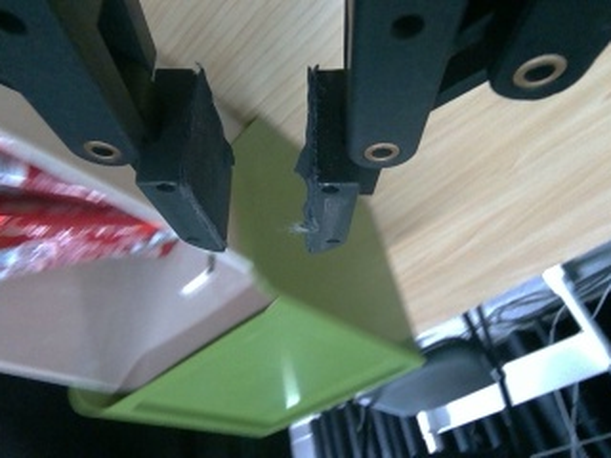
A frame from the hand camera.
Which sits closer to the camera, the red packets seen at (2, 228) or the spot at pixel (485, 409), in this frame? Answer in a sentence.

I'd say the red packets seen at (2, 228).

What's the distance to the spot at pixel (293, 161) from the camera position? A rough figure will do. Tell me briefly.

Depth: 25 cm.

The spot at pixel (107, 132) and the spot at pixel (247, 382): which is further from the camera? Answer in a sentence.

I'd go with the spot at pixel (247, 382).

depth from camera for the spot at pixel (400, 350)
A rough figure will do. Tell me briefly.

Close to 23 cm.

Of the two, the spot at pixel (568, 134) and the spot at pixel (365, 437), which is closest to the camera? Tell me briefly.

The spot at pixel (568, 134), by the look of it.

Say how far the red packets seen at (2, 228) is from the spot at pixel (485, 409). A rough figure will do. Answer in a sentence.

It's about 177 cm.

